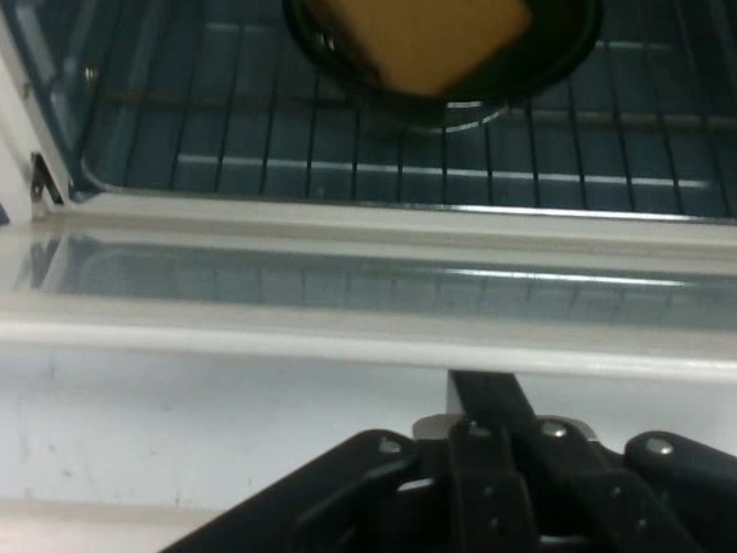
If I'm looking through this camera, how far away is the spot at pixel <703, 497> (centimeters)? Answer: The camera is 13.0 cm from the spot at pixel <703, 497>.
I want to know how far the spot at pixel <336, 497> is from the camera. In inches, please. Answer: Roughly 4.7 in from the viewpoint.
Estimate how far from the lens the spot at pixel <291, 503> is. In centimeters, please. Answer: That's 11.6 cm.
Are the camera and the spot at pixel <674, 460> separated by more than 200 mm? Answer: no
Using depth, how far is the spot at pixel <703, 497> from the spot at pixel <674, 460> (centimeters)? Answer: 0.7 cm
